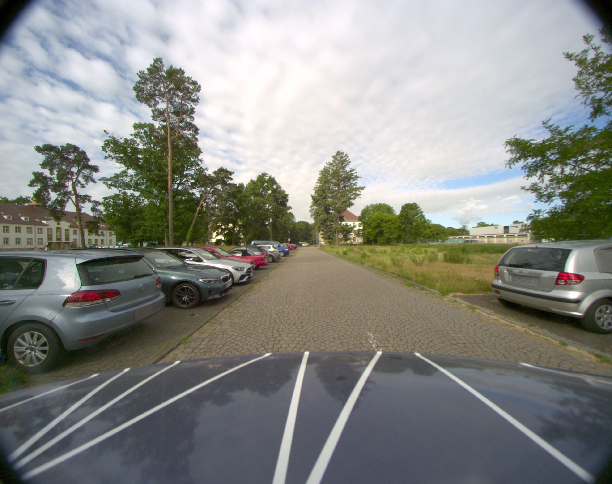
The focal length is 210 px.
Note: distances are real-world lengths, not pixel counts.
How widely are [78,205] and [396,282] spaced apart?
6012 cm

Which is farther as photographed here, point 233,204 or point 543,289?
point 233,204

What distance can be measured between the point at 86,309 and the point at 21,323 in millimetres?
538

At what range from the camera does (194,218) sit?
49.5 meters

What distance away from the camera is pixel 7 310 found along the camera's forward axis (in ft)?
8.35

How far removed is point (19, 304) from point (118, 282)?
1.35 meters

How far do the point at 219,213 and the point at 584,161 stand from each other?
5292 cm

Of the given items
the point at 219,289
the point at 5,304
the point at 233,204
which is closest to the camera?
the point at 5,304

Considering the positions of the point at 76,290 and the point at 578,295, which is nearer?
the point at 76,290

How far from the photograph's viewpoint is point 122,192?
63.2 m

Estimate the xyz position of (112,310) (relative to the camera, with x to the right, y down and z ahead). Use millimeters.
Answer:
(-2700, 910, 2985)

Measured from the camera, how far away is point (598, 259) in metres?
3.57

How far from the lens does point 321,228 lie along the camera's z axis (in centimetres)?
6730

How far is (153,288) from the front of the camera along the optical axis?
3.90m

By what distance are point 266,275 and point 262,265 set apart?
1309mm

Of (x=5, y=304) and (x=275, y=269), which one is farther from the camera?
(x=275, y=269)

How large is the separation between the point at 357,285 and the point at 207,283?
510 cm

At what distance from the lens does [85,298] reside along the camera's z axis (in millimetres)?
2787

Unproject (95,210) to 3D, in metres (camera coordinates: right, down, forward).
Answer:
(-44.99, -7.21, 45.60)

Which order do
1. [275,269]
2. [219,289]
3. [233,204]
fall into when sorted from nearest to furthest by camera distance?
[219,289] → [275,269] → [233,204]

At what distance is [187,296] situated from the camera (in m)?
5.22

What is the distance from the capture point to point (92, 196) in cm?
4510

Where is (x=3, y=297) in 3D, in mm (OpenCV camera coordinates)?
(-3705, 652, 2620)
